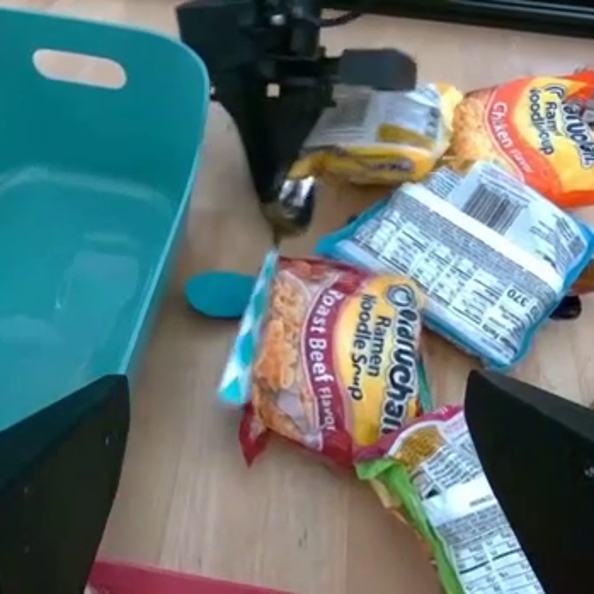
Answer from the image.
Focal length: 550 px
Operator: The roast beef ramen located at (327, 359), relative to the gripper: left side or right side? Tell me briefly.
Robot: Pretty sure it's right.
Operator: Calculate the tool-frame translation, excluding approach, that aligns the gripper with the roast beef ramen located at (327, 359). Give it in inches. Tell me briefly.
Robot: Move the gripper 1.3 inches right and 3.1 inches down.
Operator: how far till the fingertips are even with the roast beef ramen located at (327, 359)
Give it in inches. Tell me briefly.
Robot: 6.6 inches forward.
